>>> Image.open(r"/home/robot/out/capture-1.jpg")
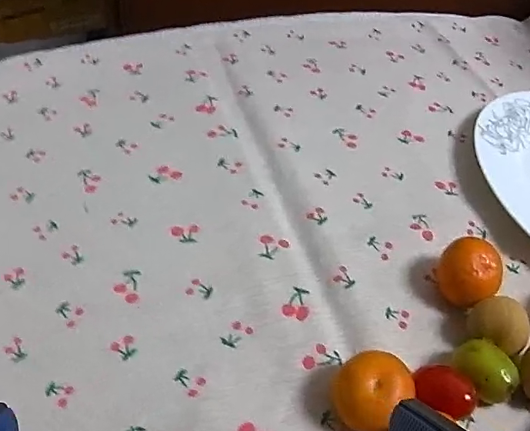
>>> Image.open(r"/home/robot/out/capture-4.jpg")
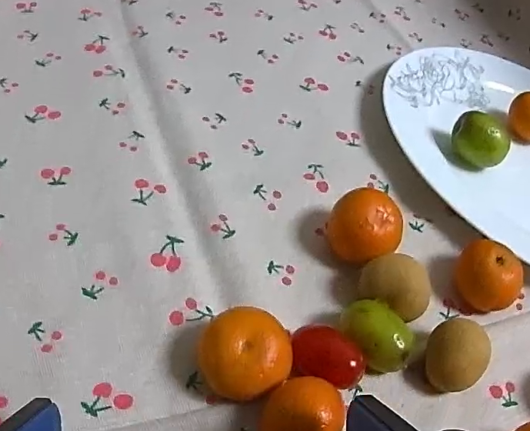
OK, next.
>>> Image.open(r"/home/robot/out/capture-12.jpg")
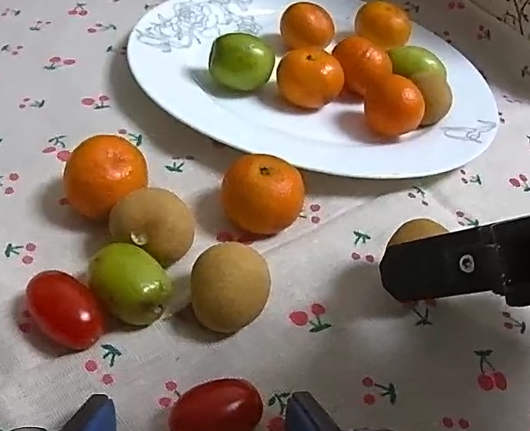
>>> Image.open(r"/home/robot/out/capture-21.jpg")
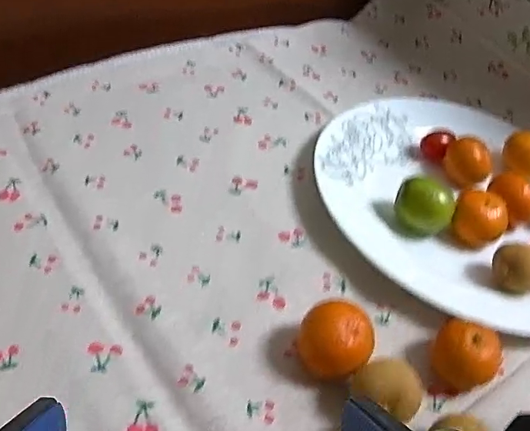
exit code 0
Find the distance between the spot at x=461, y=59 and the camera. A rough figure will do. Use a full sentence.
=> The estimated depth of the spot at x=461, y=59 from the camera is 0.44 m.
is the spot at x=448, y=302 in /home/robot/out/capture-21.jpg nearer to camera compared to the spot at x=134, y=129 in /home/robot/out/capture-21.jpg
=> Yes.
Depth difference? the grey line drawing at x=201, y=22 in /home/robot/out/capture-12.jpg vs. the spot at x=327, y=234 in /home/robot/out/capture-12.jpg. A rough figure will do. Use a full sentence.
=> Measured from the camera, the grey line drawing at x=201, y=22 in /home/robot/out/capture-12.jpg sits behind the spot at x=327, y=234 in /home/robot/out/capture-12.jpg by 0.10 m.
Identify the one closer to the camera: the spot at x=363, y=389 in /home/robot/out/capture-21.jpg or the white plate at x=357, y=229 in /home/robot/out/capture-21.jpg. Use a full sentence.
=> Comparing the spot at x=363, y=389 in /home/robot/out/capture-21.jpg with the white plate at x=357, y=229 in /home/robot/out/capture-21.jpg, the nearer to the camera is the spot at x=363, y=389 in /home/robot/out/capture-21.jpg.
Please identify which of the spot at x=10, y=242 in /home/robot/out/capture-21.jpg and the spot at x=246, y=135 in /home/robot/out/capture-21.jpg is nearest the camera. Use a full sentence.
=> Comparing the spot at x=10, y=242 in /home/robot/out/capture-21.jpg with the spot at x=246, y=135 in /home/robot/out/capture-21.jpg, the nearer to the camera is the spot at x=10, y=242 in /home/robot/out/capture-21.jpg.
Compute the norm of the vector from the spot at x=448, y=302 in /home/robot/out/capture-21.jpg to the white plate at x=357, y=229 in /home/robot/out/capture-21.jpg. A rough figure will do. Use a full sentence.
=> As the crow flies, the spot at x=448, y=302 in /home/robot/out/capture-21.jpg to the white plate at x=357, y=229 in /home/robot/out/capture-21.jpg is 0.06 m.
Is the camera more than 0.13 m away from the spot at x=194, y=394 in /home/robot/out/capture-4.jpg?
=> Yes.
